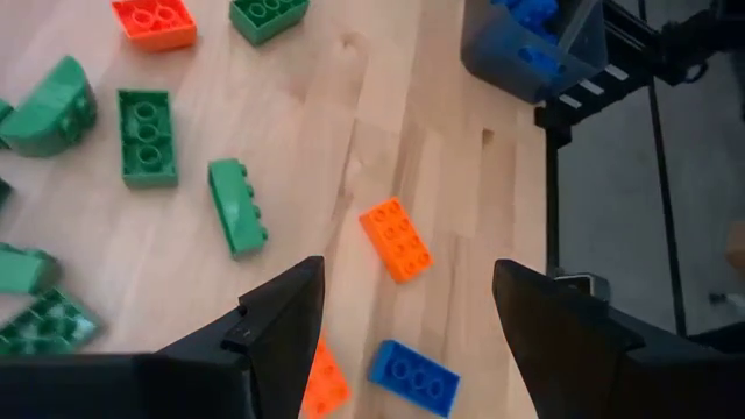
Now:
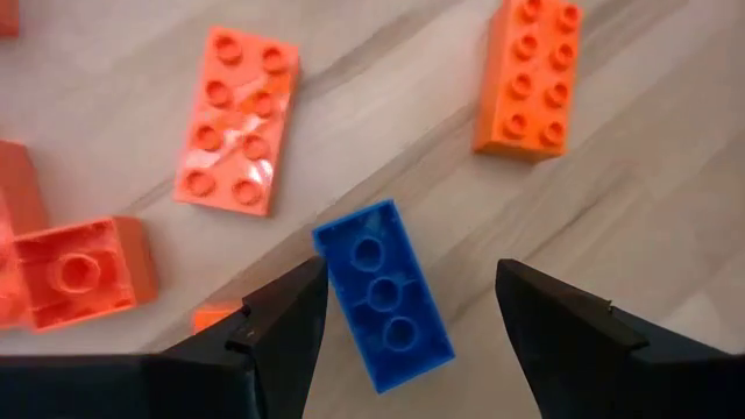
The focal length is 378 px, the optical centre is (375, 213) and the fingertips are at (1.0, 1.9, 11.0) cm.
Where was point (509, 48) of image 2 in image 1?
[383, 236]
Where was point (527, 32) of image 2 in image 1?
[384, 225]
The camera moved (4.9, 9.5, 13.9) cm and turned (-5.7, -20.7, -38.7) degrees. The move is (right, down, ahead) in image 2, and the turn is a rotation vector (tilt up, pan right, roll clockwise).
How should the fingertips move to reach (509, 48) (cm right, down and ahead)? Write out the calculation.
In image 1: (383, 236)
Lens distortion: small
With the camera's turn undone = (383, 236) rotated by (5.7, 20.7, 38.7) degrees = (511, 248)
Disparity in y = 248 - 48 = 200 px
Pixels from centre = 248 - 213 = 35 px
Depth = (focal length × move down - pixels from centre × move ahead) / disparity = (378 × 9.5 - 35 × 13.9) / 200 = (3591 - 486.5) / 200 = 3104.5 / 200 = 15.5 cm
Right of the camera = (x - centre x) × depth / focal length = (509 - 375) × 15.5 / 378 = 5.5 cm
Down from the camera = (y - centre y) × depth / focal length = (48 - 213) × 15.5 / 378 = -6.8 cm
Offset = (right, down, depth) - fingertips = (5.5, -6.8, 15.5) - (1.0, 1.9, 11.0) = (4.5, -8.7, 4.5) cm
Between the fingers? no
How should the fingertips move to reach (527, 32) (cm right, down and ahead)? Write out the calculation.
In image 1: (384, 225)
Lens distortion: small
With the camera's turn undone = (384, 225) rotated by (5.7, 20.7, 38.7) degrees = (520, 240)
Disparity in y = 240 - 32 = 208 px
Pixels from centre = 240 - 213 = 27 px
Depth = (focal length × move down - pixels from centre × move ahead) / disparity = (378 × 9.5 - 27 × 13.9) / 208 = (3591 - 375.3) / 208 = 3215.7 / 208 = 15.5 cm
Right of the camera = (x - centre x) × depth / focal length = (527 - 375) × 15.5 / 378 = 6.2 cm
Down from the camera = (y - centre y) × depth / focal length = (32 - 213) × 15.5 / 378 = -7.4 cm
Offset = (right, down, depth) - fingertips = (6.2, -7.4, 15.5) - (1.0, 1.9, 11.0) = (5.2, -9.3, 4.5) cm
Between the fingers? no
